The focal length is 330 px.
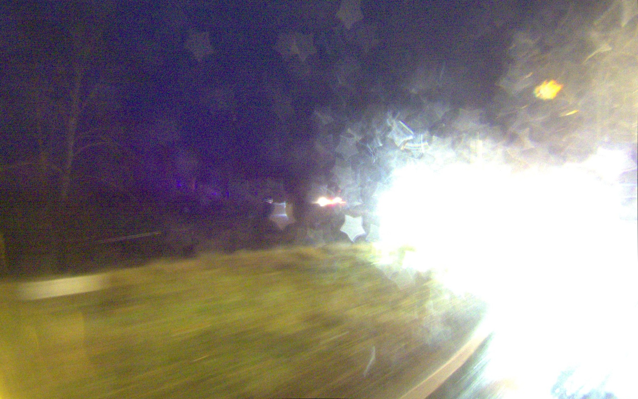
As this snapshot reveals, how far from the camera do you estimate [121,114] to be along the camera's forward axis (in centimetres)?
2102

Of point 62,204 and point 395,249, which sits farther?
point 62,204

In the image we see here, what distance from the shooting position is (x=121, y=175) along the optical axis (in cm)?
2075

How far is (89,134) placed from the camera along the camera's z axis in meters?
20.7

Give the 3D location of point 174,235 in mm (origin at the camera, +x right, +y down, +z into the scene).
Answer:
(-15713, 4285, 36978)

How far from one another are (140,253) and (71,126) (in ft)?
57.4

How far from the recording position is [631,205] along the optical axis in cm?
2037

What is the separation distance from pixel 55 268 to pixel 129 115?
972 cm

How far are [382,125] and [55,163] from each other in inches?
906

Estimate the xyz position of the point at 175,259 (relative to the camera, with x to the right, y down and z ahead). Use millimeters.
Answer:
(-14095, 6166, 33374)

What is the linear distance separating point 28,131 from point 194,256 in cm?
1648

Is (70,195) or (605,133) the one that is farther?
(70,195)

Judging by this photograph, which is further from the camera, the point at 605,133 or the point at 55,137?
the point at 55,137

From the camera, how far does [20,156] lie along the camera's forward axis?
2107 cm

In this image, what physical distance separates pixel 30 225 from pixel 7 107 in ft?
29.3

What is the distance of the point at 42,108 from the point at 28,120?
1.14 m

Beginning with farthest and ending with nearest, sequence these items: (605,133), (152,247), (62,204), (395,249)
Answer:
1. (152,247)
2. (62,204)
3. (605,133)
4. (395,249)

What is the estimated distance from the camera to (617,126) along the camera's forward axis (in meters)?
14.1

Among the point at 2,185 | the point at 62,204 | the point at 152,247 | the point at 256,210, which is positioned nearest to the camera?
the point at 62,204

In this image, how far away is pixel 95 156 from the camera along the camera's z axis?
80.5ft

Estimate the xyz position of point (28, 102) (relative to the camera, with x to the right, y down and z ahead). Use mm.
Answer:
(-18450, -5797, 21277)

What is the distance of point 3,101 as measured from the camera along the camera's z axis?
19.8 metres

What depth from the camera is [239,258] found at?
29.0 metres
